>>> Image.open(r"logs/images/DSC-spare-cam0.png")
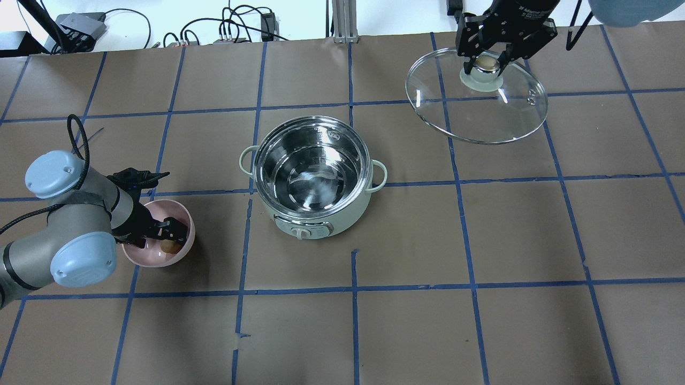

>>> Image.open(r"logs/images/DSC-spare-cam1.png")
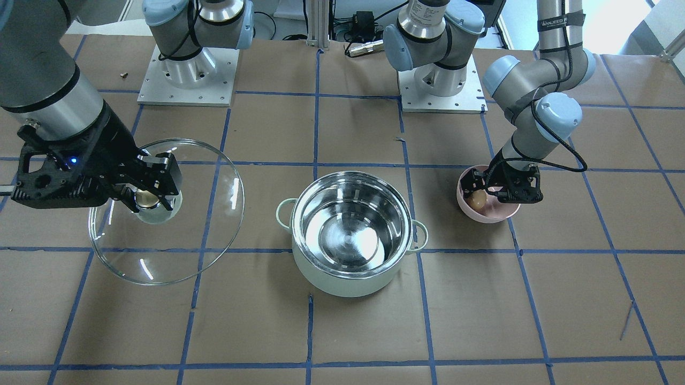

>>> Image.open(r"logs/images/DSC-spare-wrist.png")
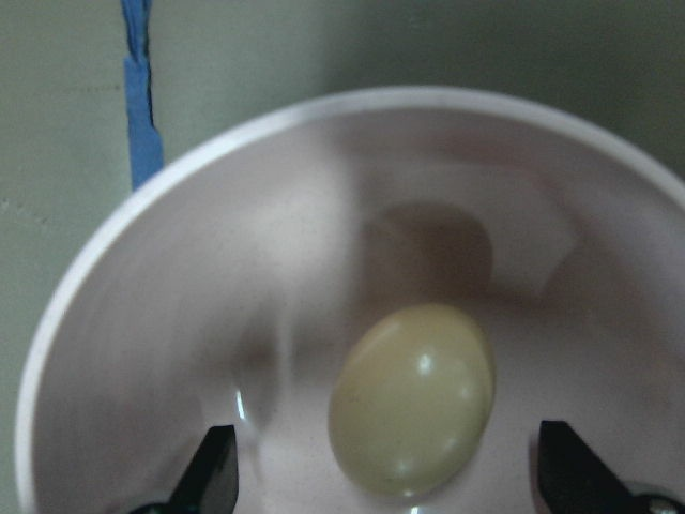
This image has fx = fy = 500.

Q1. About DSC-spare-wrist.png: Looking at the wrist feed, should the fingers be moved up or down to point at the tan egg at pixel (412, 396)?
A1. up

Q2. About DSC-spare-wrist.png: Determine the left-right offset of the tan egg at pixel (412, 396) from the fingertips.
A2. 0.6 cm right

